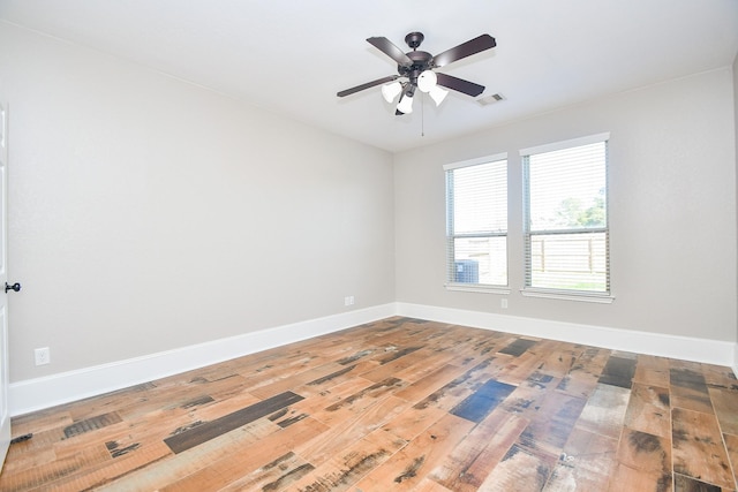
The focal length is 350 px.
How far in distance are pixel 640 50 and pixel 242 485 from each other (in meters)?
4.29

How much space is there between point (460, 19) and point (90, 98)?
3.02 metres

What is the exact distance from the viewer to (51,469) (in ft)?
6.18

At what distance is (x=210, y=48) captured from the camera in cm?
286

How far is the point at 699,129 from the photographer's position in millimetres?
3408

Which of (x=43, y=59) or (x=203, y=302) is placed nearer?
(x=43, y=59)

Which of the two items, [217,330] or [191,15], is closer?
[191,15]

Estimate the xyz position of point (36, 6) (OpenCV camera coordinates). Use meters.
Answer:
(-2.25, -1.63, 2.34)

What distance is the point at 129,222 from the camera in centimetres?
304

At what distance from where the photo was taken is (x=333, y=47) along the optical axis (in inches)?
112

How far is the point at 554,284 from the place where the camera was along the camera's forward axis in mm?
4316

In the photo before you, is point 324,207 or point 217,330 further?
point 324,207

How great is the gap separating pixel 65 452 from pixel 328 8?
326cm

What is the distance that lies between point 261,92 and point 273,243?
5.48 ft

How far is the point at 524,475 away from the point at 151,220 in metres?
3.43

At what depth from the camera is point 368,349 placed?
13.0ft

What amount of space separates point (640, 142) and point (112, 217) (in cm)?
524

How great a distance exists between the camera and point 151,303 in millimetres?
3158

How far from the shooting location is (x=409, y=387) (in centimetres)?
288

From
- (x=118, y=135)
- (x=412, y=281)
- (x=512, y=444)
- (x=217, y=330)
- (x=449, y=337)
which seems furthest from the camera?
(x=412, y=281)

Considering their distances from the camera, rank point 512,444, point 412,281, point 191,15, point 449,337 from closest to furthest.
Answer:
point 512,444 < point 191,15 < point 449,337 < point 412,281

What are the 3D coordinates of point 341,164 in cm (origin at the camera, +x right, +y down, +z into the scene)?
(-40, -119, 504)

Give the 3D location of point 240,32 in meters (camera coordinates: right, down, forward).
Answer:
(-0.99, -1.64, 2.65)
